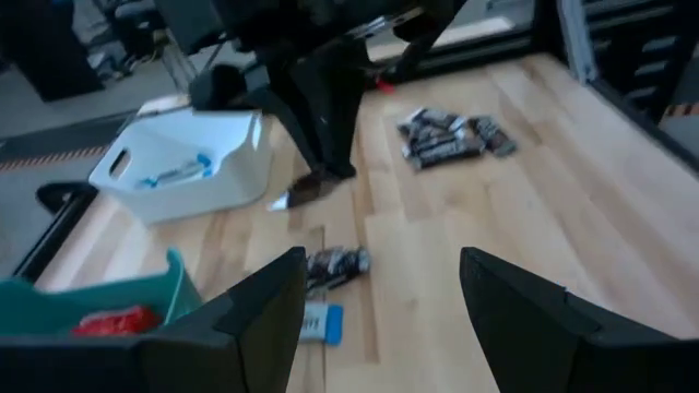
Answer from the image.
Query: Estimate the distance from the camera to the teal basket @ x=39, y=312. In mm, please. Leave out the unit.
Result: 329
Query: My camera shows the teal basket @ x=39, y=312; should I move up or down in this frame to point straight at it?
Result: down
Query: left or right of the gripper, the teal basket @ x=39, y=312?
Result: left
